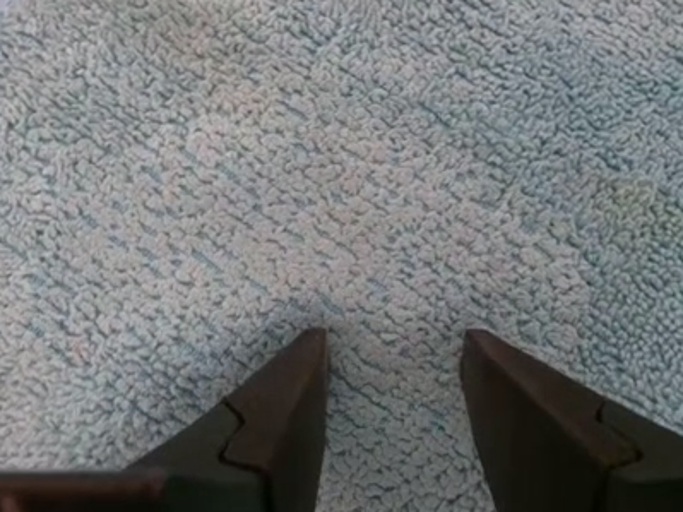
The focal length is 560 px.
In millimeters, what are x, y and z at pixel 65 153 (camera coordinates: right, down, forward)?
(-57, -21, 115)

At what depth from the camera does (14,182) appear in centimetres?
11.4

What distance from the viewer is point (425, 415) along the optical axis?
0.358 ft

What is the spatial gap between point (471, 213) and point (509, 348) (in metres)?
0.03

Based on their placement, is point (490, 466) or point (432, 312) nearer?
point (490, 466)

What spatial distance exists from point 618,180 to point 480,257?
0.04 meters

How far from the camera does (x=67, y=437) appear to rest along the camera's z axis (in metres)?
0.11

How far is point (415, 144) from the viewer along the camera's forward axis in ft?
0.39

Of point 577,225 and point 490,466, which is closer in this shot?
point 490,466

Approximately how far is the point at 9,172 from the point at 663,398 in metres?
0.14

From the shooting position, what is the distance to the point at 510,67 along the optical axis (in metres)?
0.12

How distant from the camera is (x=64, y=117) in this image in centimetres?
11.6

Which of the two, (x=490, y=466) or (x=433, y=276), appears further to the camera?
(x=433, y=276)

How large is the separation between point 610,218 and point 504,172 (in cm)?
2.6

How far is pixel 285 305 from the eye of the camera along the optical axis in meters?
0.11

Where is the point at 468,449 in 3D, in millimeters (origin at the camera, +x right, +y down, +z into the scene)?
(25, 38, 109)

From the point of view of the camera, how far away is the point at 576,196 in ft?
0.38

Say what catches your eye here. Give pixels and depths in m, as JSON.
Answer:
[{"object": "teal towel", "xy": [392, 384], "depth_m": 0.110}, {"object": "cloth", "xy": [392, 446], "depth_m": 0.108}]
